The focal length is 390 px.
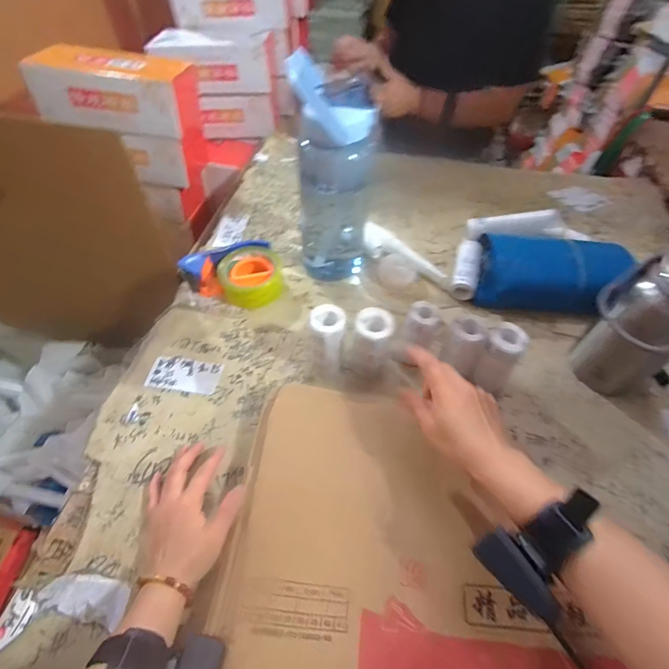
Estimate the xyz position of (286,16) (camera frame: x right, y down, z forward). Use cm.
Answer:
(-13.1, -87.1, 106.6)

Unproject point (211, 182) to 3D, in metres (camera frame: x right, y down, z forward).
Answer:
(-0.354, -0.436, 1.119)

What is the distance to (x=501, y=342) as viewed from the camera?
494 mm

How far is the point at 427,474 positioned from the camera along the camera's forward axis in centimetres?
44.9

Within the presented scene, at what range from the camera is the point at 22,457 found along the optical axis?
812 mm

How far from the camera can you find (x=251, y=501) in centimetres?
43.1

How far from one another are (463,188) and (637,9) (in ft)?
5.38

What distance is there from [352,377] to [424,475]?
6.71 inches

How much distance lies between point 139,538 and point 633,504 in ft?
1.92

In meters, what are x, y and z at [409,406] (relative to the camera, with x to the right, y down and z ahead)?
(0.082, 0.079, 0.425)

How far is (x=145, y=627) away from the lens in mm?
346

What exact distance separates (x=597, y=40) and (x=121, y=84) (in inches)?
86.34

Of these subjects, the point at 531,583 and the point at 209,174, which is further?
the point at 209,174

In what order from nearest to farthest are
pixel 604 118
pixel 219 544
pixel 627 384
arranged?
1. pixel 219 544
2. pixel 627 384
3. pixel 604 118

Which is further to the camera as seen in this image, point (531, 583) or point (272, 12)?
point (272, 12)

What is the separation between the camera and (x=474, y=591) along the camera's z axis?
1.268 feet

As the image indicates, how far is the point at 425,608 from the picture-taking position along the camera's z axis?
381 millimetres

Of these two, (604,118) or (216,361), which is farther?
(604,118)

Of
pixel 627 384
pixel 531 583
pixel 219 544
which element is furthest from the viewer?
pixel 627 384

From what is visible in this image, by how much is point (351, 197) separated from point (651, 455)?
21.57 inches

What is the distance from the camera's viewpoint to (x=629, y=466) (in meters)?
0.50

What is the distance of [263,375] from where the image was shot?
0.56 m

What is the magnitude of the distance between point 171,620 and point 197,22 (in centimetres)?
136.0
